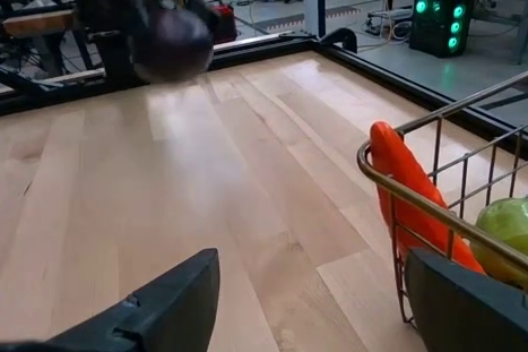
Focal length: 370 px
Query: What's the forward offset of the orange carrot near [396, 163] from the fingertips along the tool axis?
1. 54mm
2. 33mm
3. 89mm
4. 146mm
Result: 1
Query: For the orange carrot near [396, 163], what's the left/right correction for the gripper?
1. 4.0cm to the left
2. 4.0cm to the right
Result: 2
